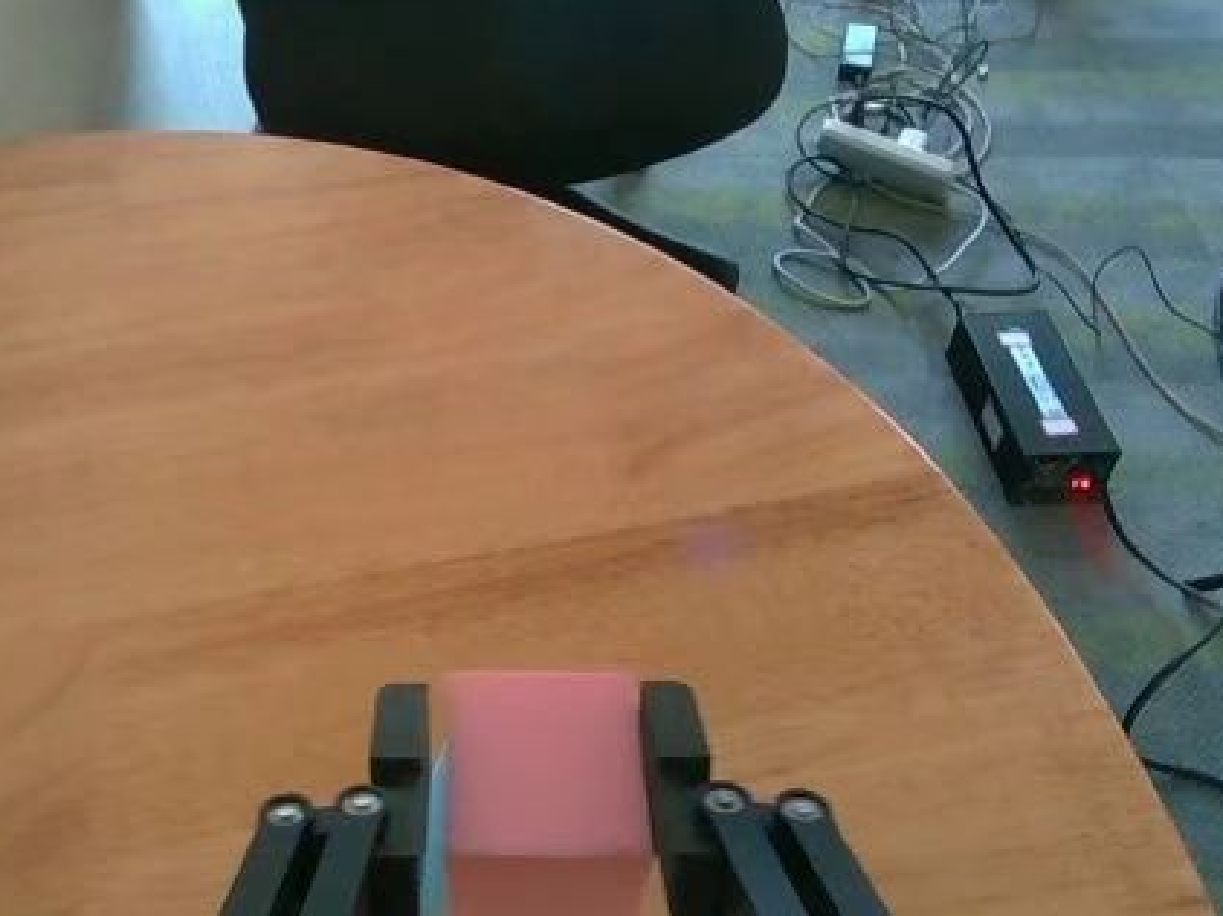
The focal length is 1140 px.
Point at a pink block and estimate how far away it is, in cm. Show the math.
Pixel: (552, 827)
Opposite edges: (452, 802), (643, 799)
Apparent size = √((643 - 452)² + (802 - 799)²) = 191 px
True size ≈ 2.7 cm
Distance = focal length · true size / apparent size = 1140 · 2.7 / 191 = 16.1 cm
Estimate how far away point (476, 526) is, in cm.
31.3
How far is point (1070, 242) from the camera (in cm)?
153.1
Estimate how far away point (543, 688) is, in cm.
17.4
